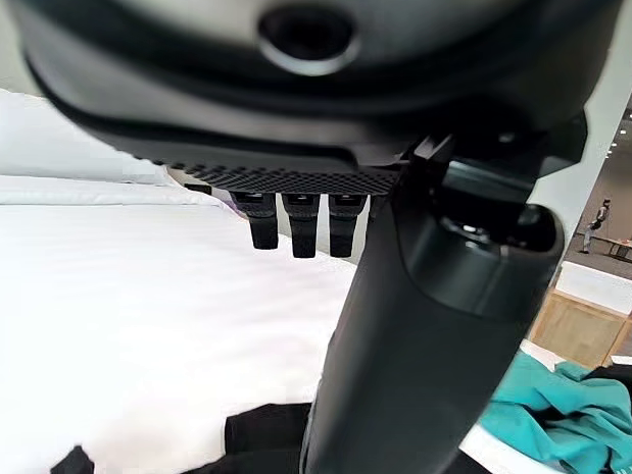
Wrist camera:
Which is further off, the surface at column 55, row 423 or the surface at column 261, row 364? the surface at column 261, row 364
Which is further off, the surface at column 259, row 130 or the surface at column 221, row 377? the surface at column 221, row 377
Which is further off, the surface at column 586, row 74 or the surface at column 311, row 356? the surface at column 311, row 356
What depth does the camera see the surface at column 191, row 333 at, in cm? No need to be exact. 40 cm
What's the spatial distance between the surface at column 259, row 130 and the surface at column 261, row 364, in cm? No need to be exact. 34 cm
How far is the surface at column 311, row 356 to the surface at column 586, row 74, in cm? No need to be exact. 38 cm
